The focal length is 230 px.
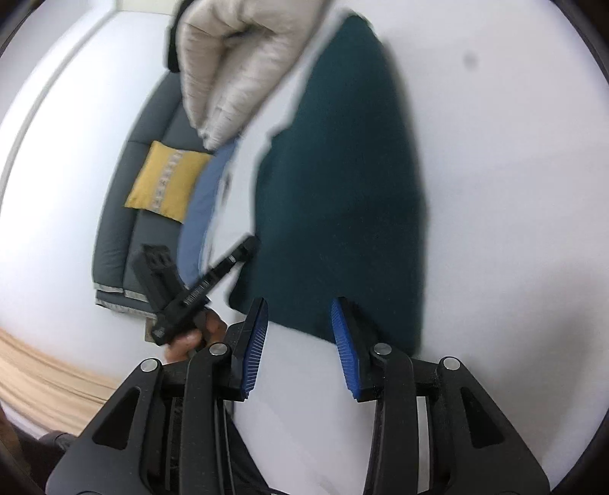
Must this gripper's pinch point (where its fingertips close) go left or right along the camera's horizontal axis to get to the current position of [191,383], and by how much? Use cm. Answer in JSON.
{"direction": "left", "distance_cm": 3.4}

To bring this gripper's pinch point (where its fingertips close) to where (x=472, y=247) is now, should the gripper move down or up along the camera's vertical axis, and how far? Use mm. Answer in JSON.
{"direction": "up", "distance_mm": 37}

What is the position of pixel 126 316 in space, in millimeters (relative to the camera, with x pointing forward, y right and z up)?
(1282, -1229, -488)

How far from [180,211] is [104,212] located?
0.59 meters

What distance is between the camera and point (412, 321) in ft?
0.33

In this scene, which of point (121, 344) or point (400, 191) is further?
point (121, 344)

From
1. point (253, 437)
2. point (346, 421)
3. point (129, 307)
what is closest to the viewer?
point (346, 421)

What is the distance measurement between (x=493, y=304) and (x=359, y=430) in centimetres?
10.1

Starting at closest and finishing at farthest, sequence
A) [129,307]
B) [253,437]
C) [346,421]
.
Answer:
[346,421], [253,437], [129,307]

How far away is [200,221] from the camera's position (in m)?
0.94

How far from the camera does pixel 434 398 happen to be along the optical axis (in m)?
0.06

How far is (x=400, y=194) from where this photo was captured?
0.12 m

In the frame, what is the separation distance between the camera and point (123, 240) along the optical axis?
3.796 feet

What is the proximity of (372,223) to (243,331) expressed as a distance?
3.79 inches

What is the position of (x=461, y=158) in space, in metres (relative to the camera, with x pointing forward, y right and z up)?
(0.087, 0.079, 0.043)

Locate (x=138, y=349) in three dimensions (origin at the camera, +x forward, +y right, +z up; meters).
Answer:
(1.313, -1.196, -0.755)

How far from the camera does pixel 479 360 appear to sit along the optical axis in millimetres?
64

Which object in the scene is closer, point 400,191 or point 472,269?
point 472,269

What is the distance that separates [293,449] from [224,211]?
2.204ft

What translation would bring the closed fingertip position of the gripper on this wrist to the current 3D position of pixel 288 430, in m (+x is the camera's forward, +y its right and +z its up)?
(0.034, -0.011, -0.127)

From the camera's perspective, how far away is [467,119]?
84 millimetres

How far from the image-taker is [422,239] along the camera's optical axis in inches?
4.16

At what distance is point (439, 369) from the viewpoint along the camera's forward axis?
0.06 m

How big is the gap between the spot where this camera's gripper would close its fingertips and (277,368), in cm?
11.1

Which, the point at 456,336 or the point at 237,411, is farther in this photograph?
the point at 237,411

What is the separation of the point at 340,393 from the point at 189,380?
0.338ft

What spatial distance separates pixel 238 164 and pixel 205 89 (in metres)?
0.28
